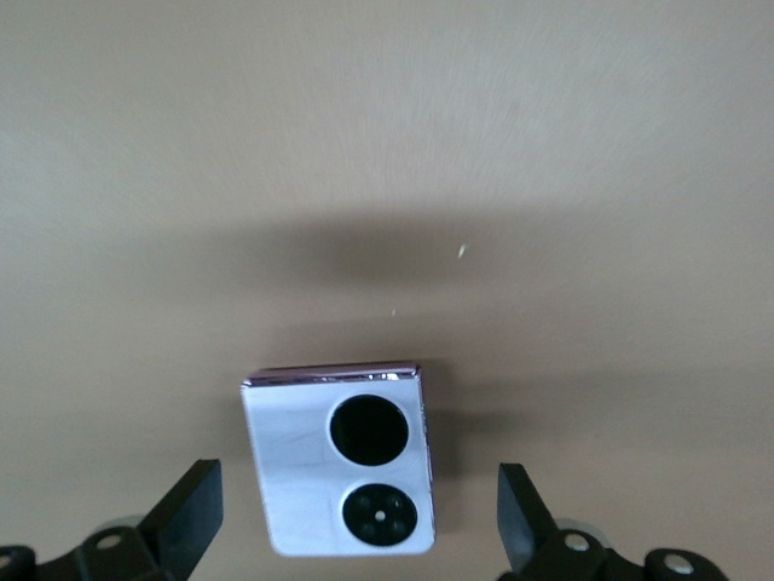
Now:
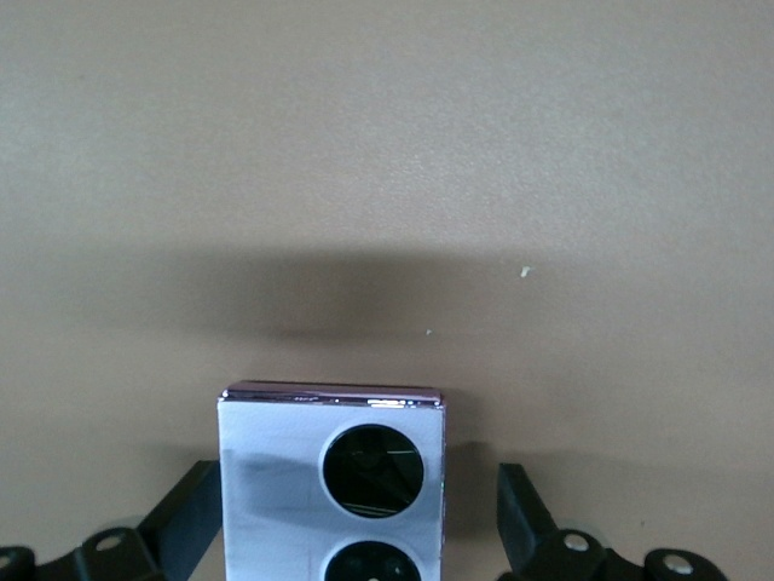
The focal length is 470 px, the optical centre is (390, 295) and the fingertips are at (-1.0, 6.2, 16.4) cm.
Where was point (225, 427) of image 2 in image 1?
[251, 407]
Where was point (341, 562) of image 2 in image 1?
[353, 501]
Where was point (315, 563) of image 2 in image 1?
[333, 504]
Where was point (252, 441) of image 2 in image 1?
[272, 416]
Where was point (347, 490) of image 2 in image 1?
[351, 446]
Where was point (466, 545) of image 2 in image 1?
[451, 480]
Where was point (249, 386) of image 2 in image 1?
[265, 373]
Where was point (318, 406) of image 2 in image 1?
[320, 384]
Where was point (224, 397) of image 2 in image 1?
[247, 385]
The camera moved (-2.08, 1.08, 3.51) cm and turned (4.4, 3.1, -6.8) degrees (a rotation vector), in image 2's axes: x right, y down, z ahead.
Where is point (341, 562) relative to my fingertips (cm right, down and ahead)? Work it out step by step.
Same point in image 1: (353, 501)
Lens distortion: small
With the camera's turn undone = (353, 501) rotated by (-4.4, -3.1, 6.8) degrees = (298, 540)
Shift in x = 298 − 341 = -43 px
Pixels from centre = 298 − 390 = -92 px
Depth = (focal length × move right − pixels from centre × move ahead) / shift = (470 × (-2.08) − (-92) × 3.51) / (-43) = (-977.6 − (-322.92)) / (-43) = -654.68 / (-43) = 15.2 cm
Right of the camera = (x − centre x) × depth / focal length = (341 − 390) × 15.2 / 470 = -1.6 cm
Down from the camera = (y − centre y) × depth / focal length = (562 − 295) × 15.2 / 470 = 8.6 cm
Offset = (right, down, depth) − fingertips = (-1.6, 8.6, 15.2) − (-1.0, 6.2, 16.4) = (-0.6, 2.4, -1.2) cm
Between the fingers? no
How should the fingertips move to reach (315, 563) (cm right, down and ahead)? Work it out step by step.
Same point in image 1: (333, 504)
Lens distortion: small
With the camera's turn undone = (333, 504) rotated by (-4.4, -3.1, 6.8) degrees = (277, 541)
Shift in x = 277 − 315 = -38 px
Pixels from centre = 277 − 390 = -113 px
Depth = (focal length × move right − pixels from centre × move ahead) / shift = (470 × (-2.08) − (-113) × 3.51) / (-38) = (-977.6 − (-396.63)) / (-38) = -580.97 / (-38) = 15.3 cm
Right of the camera = (x − centre x) × depth / focal length = (315 − 390) × 15.3 / 470 = -2.4 cm
Down from the camera = (y − centre y) × depth / focal length = (563 − 295) × 15.3 / 470 = 8.7 cm
Offset = (right, down, depth) − fingertips = (-2.4, 8.7, 15.3) − (-1.0, 6.2, 16.4) = (-1.4, 2.5, -1.1) cm
Between the fingers? no
